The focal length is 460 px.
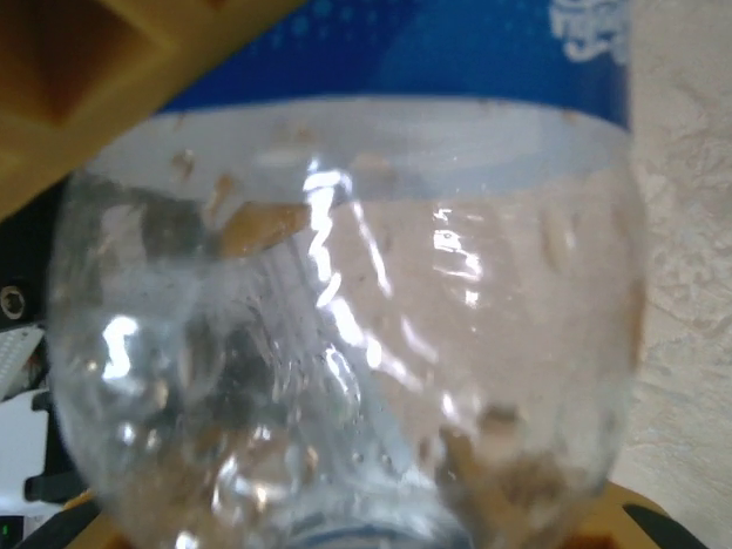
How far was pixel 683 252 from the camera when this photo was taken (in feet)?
0.696

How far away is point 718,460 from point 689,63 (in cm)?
18.4

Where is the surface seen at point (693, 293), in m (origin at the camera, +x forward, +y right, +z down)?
(0.207, 0.147, 0.009)

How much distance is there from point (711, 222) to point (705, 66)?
0.257 ft

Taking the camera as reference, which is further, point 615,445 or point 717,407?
point 615,445

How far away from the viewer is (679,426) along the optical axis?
200 mm

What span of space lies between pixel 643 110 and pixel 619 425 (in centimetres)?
15.7

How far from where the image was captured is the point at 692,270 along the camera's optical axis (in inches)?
8.21

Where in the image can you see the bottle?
(364, 348)

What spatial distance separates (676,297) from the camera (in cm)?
21.1

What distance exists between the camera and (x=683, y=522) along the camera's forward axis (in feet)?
0.632

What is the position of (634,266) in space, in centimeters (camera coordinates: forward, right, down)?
(22.4, 13.0, -0.4)

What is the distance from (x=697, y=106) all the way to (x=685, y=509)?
183mm

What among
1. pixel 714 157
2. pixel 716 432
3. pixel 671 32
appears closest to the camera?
pixel 716 432

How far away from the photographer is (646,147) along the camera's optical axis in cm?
23.1

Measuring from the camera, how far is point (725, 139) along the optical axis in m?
0.211

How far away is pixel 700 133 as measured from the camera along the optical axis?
218mm

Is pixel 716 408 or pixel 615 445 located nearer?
pixel 716 408
